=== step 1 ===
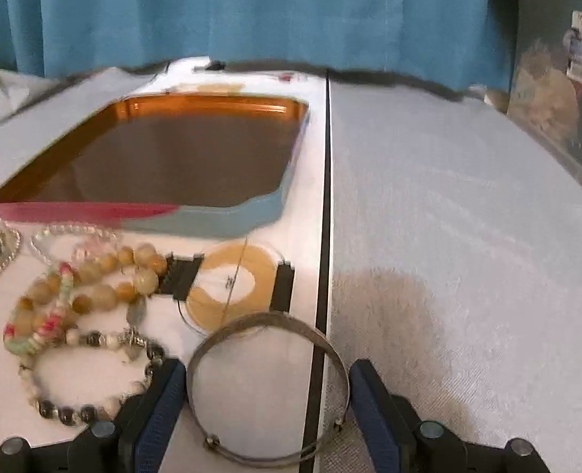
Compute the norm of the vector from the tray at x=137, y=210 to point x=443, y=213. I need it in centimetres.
They're about 20.4 centimetres apart.
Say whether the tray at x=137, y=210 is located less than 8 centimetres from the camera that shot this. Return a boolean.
False
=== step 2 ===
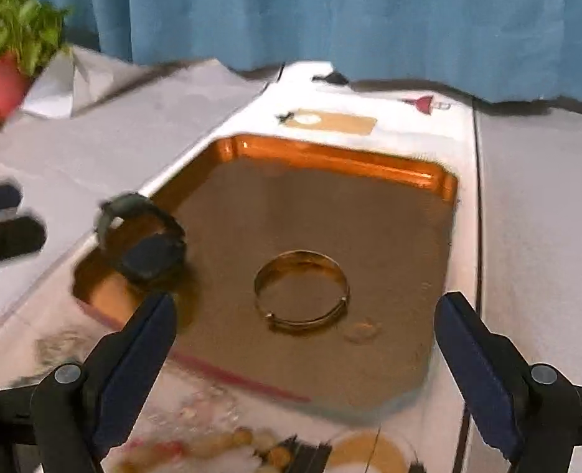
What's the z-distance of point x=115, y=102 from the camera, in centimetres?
Estimated at 61.6 centimetres.
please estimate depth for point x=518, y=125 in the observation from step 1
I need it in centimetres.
It's about 47.6 centimetres away.
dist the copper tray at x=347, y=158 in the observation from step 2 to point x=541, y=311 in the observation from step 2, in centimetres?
I get 23.5 centimetres.
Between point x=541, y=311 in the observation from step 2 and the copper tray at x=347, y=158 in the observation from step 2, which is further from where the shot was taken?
The copper tray at x=347, y=158 in the observation from step 2, I'd say.
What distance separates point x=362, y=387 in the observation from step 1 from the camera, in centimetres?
I'd estimate 9.5 centimetres.
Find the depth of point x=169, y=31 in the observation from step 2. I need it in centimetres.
Close to 62.9 centimetres.
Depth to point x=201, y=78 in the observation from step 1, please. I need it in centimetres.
52.9 centimetres, roughly.
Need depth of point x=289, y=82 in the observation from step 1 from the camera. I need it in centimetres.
About 50.3 centimetres.
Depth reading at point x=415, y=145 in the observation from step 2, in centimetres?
Estimated at 39.9 centimetres.
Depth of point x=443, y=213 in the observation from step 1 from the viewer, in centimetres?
Close to 22.3 centimetres.
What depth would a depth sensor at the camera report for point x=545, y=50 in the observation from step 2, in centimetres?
Approximately 36.3 centimetres.
